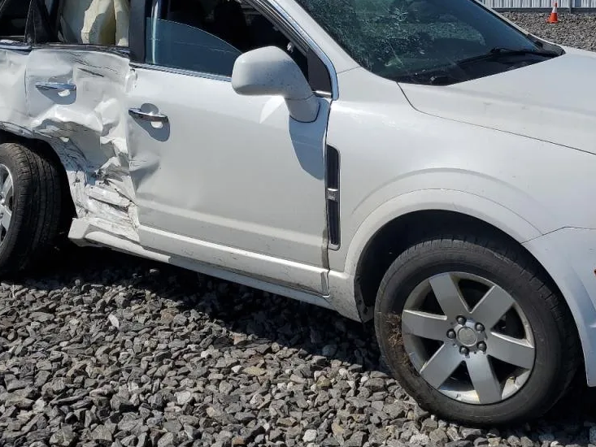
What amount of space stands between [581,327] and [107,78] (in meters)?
2.69

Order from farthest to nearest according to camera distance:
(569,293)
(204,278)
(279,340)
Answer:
(204,278) → (279,340) → (569,293)

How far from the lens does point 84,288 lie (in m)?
4.88

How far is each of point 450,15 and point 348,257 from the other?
1.54m

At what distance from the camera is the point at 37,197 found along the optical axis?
476cm

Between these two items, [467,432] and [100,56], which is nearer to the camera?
[467,432]

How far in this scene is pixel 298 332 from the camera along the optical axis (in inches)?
165

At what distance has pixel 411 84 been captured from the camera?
10.8 feet

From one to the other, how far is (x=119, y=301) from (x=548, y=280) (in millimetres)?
2602

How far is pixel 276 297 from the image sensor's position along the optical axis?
457 cm

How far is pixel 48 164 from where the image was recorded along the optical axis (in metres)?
4.83

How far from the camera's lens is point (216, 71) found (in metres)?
3.83

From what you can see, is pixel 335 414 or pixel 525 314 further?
pixel 335 414

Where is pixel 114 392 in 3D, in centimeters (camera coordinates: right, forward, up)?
(-81, 376, -75)

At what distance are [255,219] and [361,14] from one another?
3.54ft

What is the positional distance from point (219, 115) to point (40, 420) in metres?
1.51

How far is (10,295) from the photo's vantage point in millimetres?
4848

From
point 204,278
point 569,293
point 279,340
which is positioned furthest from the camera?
point 204,278

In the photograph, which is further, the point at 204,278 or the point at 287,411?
the point at 204,278

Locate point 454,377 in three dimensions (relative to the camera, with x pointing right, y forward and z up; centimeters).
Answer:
(63, 327, -62)

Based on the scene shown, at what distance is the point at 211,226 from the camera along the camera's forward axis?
3.86 m

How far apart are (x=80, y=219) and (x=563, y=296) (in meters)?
2.82

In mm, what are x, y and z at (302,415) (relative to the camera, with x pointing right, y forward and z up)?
(21, 3471, -802)
